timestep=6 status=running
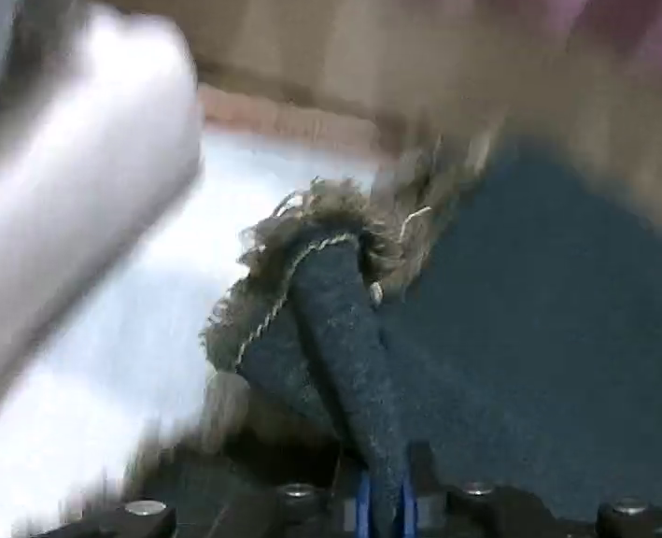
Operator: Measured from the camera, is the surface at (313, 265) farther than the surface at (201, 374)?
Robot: No
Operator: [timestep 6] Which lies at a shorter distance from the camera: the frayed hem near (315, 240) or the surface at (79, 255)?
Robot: frayed hem near (315, 240)
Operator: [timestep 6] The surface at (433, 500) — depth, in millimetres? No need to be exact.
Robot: 105
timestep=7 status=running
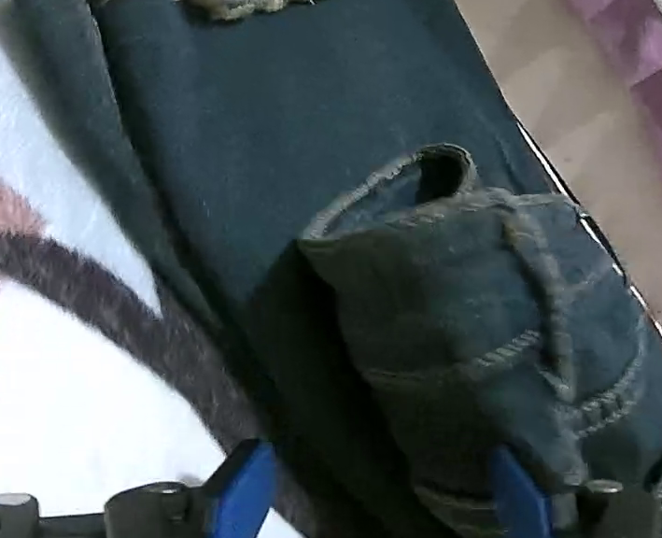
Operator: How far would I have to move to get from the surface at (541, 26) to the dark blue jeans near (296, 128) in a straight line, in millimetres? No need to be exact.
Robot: 261
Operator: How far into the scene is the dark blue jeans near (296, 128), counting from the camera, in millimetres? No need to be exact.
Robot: 235
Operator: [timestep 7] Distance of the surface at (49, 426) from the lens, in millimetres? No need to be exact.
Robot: 144
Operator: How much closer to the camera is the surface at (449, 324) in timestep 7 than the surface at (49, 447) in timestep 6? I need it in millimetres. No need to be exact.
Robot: 28
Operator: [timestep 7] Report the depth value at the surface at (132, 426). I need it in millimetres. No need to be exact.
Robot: 162
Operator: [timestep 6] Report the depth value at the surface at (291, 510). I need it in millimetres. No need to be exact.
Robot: 103
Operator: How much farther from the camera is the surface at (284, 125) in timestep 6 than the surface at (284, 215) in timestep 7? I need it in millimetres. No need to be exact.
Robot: 119
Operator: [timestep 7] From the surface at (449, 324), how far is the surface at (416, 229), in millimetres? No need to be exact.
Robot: 25
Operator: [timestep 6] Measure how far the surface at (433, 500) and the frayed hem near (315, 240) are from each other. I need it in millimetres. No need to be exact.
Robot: 92
